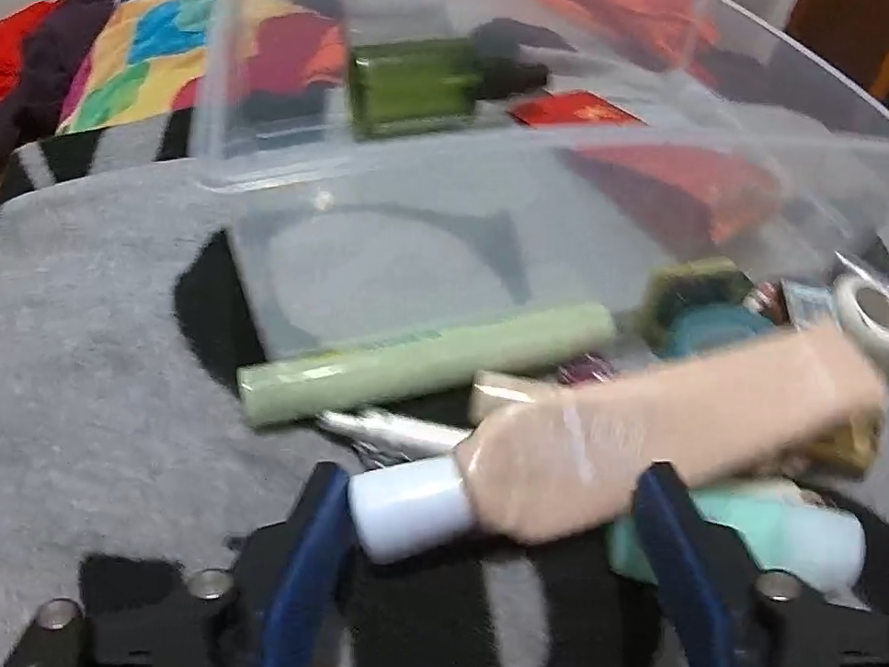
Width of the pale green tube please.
1.7 centimeters
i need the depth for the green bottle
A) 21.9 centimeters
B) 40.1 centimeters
A)
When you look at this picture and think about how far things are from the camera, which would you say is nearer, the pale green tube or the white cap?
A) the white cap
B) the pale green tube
A)
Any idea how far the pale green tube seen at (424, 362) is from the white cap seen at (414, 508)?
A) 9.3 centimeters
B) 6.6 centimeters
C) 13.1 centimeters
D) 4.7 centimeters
D)
